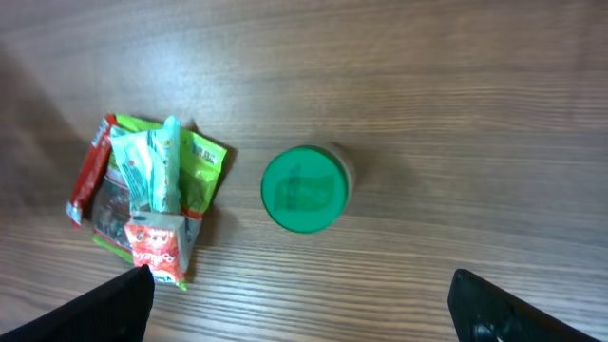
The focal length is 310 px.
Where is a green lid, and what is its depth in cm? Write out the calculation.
Position in the image: (305, 180)
Edge pixels: (261, 189), (349, 189)
Span in the image = 349 − 261 = 88 px
True span ≈ 6.5 cm
Depth = focal length × true span / span in the image = 310 × 6.5 / 88 = 22.9 cm
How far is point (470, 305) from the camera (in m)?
0.083
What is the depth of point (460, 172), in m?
0.278
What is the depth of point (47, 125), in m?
0.391
